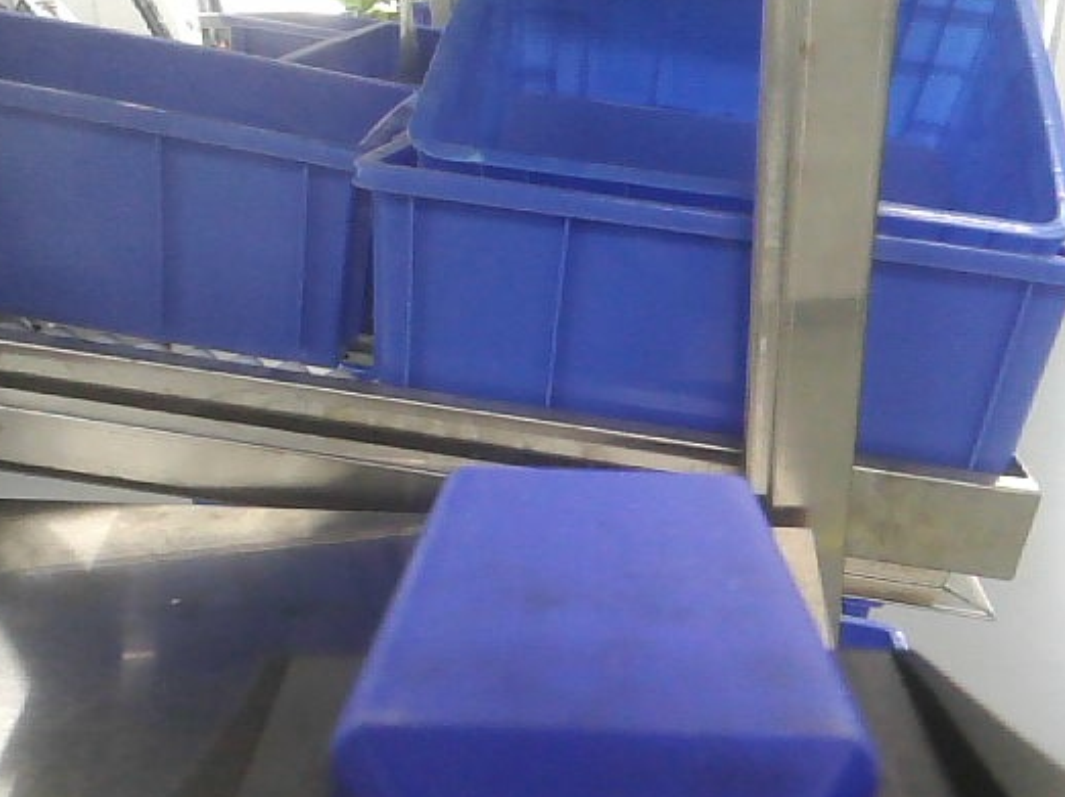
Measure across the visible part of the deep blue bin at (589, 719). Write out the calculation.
Real size ~ 3.9 cm
Endpoints: (342, 719), (859, 719)
Size in the image = 859 - 342 = 517 px
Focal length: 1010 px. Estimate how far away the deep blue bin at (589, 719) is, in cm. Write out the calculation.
Distance from the camera = focal length * real size / size in the image = 1010 * 3.9 / 517 = 7.6 cm
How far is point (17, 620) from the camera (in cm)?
52.7
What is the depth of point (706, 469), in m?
0.657
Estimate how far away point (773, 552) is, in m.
0.104
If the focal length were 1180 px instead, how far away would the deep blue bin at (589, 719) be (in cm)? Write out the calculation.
Distance from the camera = focal length * real size / size in the image = 1180 * 3.9 / 517 = 8.9 cm
